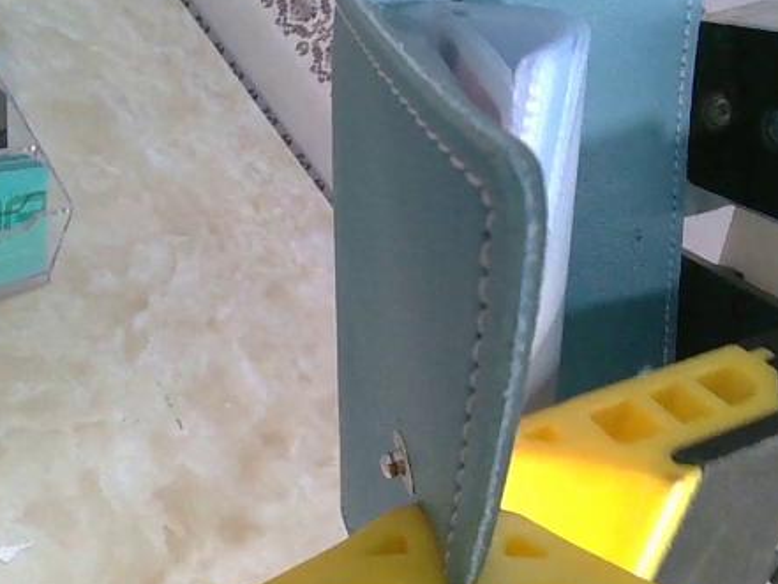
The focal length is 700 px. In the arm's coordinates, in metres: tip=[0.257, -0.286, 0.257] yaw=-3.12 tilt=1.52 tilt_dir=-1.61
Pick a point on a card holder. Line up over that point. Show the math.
Card holder: at (438, 187)
Going straight down, the gripper lands: below the picture
Gap right in the picture ≈ -0.042 m
Gap up in the picture ≈ 0.000 m
Picture right, in the arm's axes = (cos(yaw), sin(yaw)) = (cos(-3.12), sin(-3.12)) = (-1.000, -0.022)
Picture up, in the arm's axes = (-sin(yaw), cos(yaw)) = (0.022, -1.000)
Move = gap right · picture right + gap up · picture up = -0.042 · (-1.000, -0.022) + 0.000 · (0.022, -1.000) = (0.042, 0.001) m
Target = tip + move = (0.257, -0.286) + (0.042, 0.001) = (0.299, -0.285) m
Distance to move = √(0.042² + 0.001²) = 0.042 m
Lined up before the move (within 0.02 m)? 0.042 ≥ 0.02, so no
